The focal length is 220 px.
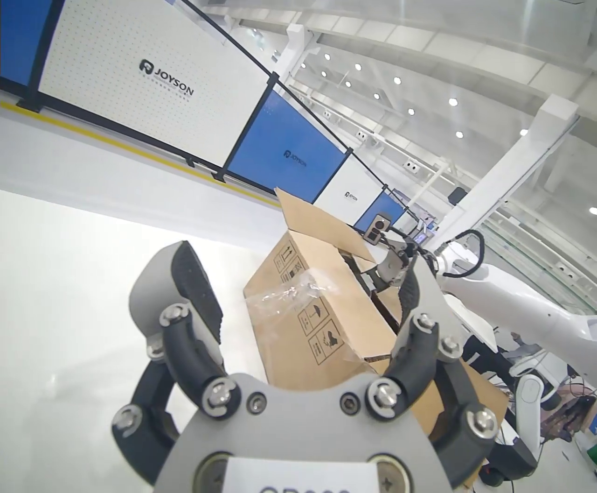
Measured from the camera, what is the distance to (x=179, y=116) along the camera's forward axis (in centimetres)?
186.7

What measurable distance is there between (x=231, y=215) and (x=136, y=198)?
29.90 inches

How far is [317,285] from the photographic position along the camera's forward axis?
0.297 meters

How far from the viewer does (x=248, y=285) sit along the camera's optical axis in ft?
1.400

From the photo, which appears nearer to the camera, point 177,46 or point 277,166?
point 177,46

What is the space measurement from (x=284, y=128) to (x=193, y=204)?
4.392 feet

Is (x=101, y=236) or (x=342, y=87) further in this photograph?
(x=342, y=87)

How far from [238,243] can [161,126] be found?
4.047 ft

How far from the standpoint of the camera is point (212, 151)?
220.8cm

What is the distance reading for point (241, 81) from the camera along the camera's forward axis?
6.291 ft

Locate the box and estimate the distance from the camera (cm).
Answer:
[303, 299], 30.9 cm

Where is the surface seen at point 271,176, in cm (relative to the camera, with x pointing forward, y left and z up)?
(275.4, 40.1, 87.5)

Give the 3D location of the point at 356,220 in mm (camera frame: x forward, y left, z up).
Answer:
(4438, -1042, 530)

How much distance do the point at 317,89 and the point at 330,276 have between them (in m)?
8.621

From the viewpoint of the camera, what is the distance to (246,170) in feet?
8.306

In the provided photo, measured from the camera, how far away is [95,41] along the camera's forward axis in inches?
50.89

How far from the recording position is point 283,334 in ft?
1.053

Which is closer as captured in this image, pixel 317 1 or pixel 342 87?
pixel 317 1
